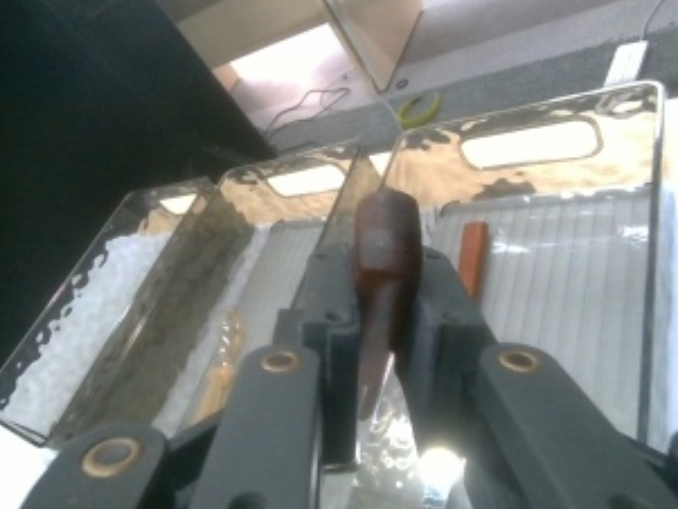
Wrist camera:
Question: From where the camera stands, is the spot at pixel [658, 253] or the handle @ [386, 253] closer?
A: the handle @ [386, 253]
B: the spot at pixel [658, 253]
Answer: A

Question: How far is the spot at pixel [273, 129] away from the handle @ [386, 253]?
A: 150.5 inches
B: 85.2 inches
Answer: B

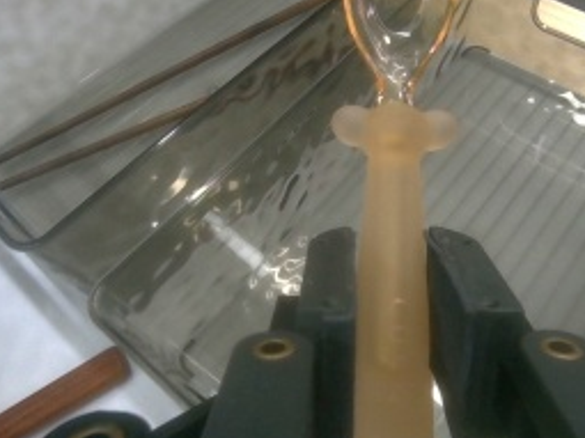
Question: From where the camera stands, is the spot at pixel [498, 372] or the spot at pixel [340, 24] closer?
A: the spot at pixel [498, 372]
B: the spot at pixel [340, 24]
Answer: A

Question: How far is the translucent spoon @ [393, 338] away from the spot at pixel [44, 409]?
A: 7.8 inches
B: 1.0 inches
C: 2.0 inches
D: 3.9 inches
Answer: A

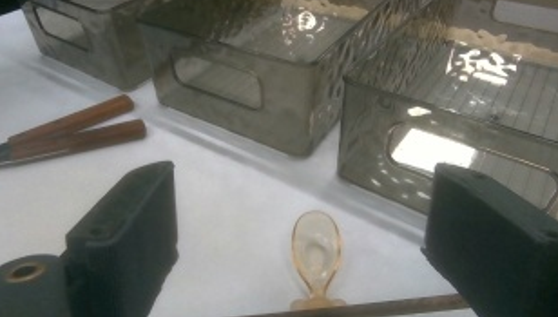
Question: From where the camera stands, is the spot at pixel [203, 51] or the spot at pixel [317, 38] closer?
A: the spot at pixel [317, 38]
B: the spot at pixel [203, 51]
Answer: B

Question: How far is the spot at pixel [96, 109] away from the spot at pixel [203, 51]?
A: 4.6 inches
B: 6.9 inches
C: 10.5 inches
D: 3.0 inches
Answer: A

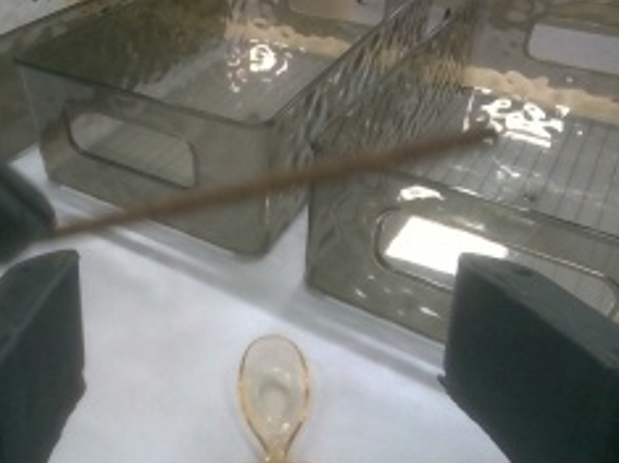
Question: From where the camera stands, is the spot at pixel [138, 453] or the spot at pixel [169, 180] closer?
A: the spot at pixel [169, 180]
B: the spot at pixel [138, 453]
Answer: B

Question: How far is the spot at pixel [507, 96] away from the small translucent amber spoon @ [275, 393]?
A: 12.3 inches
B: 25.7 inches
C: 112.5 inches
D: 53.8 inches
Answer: A

